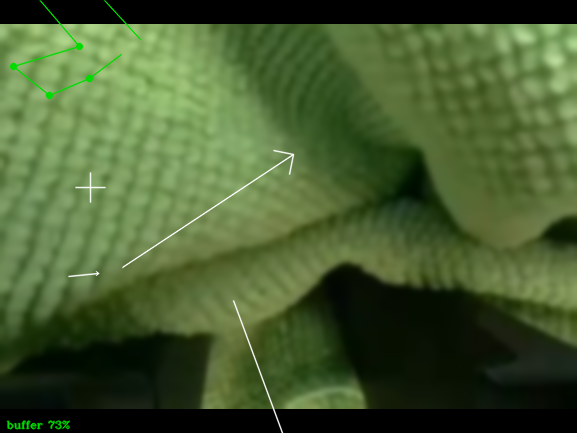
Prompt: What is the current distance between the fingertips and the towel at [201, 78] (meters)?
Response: approximately 0.053 meters

